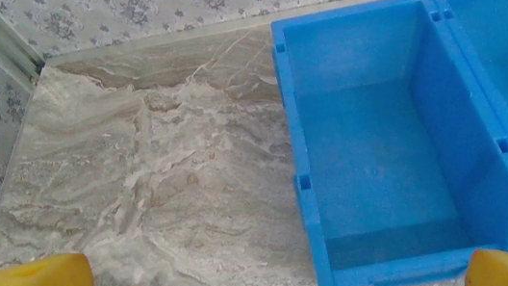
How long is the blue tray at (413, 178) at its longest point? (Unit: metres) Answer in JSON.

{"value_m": 0.250}

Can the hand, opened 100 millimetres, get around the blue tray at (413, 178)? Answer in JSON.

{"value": false}

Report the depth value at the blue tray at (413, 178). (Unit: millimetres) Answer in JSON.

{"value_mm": 374}

